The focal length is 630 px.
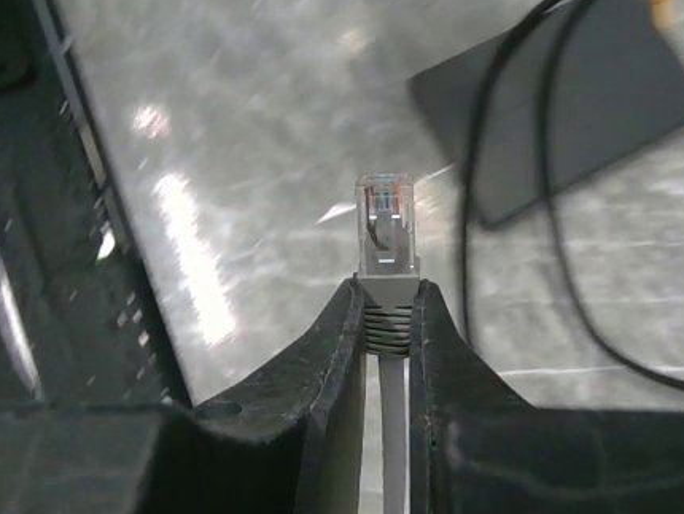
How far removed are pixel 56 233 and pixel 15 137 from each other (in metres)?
0.066

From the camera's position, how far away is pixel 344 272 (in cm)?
37.3

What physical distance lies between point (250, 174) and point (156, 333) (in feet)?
0.351

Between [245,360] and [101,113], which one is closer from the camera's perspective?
[245,360]

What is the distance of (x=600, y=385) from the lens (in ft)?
1.162

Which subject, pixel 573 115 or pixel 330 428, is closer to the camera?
pixel 330 428

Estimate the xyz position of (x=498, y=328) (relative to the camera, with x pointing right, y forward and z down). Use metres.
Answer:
(0.092, 0.363, 0.042)

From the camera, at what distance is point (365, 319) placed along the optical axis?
0.391 feet

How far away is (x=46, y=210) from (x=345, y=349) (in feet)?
1.107

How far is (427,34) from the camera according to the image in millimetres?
393

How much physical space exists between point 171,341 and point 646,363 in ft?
0.908

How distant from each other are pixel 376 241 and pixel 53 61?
0.346 metres

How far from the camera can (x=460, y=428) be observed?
0.112ft

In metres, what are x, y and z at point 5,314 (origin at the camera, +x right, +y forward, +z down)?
(-0.189, 0.378, 0.032)

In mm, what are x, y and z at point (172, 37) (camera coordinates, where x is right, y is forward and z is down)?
(-107, 403, -140)

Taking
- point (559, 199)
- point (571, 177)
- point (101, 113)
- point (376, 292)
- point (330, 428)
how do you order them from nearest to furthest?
point (330, 428), point (376, 292), point (571, 177), point (559, 199), point (101, 113)

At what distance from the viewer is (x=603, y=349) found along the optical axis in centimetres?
35.7

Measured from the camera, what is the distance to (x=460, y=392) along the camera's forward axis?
0.082m

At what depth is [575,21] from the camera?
1.183ft

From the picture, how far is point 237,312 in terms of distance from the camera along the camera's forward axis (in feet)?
1.227

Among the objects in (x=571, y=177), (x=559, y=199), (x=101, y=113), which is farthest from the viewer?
(x=101, y=113)

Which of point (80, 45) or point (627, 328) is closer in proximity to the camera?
point (627, 328)

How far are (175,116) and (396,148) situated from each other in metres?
0.138
